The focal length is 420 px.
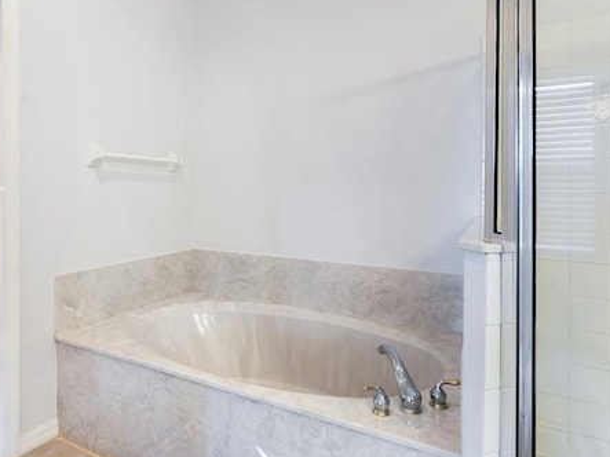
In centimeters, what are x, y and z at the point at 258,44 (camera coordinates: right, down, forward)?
(-27, -106, 233)

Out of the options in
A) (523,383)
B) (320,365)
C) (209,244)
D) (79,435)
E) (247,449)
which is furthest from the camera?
(209,244)

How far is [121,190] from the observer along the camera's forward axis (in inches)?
82.4

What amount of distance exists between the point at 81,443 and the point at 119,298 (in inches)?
26.0

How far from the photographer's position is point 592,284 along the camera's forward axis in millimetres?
1603

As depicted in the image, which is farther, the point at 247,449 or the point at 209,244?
the point at 209,244

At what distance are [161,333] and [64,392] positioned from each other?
491mm

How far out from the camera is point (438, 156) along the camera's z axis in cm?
195

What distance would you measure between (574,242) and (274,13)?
1.82 metres

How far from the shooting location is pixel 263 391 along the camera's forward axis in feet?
4.56

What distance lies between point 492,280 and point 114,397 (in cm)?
147

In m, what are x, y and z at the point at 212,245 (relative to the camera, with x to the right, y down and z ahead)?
(-0.58, 0.10, 2.53)

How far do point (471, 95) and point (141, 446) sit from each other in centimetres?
200

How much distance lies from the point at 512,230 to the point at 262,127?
161cm

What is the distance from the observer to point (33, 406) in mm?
1700

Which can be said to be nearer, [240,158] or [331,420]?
[331,420]

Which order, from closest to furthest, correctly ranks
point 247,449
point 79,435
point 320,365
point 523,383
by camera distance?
point 523,383, point 247,449, point 79,435, point 320,365

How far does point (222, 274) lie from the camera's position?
2.50 metres

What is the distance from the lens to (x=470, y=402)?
104cm

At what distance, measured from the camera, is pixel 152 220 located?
7.52 ft

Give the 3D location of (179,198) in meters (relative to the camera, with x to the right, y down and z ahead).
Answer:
(-0.77, -0.18, 2.48)

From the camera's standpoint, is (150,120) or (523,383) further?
(150,120)

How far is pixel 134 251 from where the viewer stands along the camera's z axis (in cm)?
219
